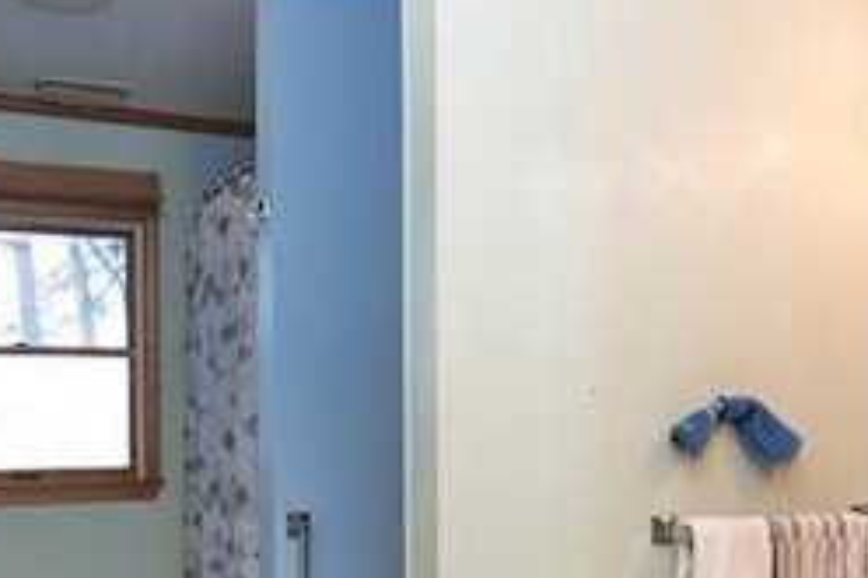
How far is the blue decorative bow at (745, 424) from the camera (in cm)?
187.4
